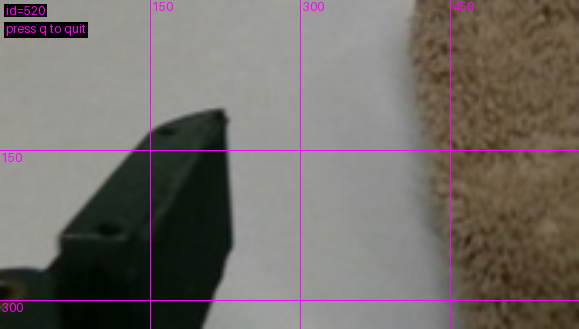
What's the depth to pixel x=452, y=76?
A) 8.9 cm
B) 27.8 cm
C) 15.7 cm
C
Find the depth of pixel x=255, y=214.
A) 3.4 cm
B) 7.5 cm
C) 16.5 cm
C
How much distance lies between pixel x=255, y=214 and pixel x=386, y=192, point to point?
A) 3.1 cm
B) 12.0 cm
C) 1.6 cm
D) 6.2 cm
A
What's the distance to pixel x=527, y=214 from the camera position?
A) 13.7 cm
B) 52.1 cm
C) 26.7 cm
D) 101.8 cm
A
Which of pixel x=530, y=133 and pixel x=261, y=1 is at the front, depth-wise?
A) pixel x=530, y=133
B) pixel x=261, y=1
A
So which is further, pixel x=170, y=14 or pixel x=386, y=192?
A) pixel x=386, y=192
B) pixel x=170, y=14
B
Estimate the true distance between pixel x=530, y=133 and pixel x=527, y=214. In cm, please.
2.1 cm
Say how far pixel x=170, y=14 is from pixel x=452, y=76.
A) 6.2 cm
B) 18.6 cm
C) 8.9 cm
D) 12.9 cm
C
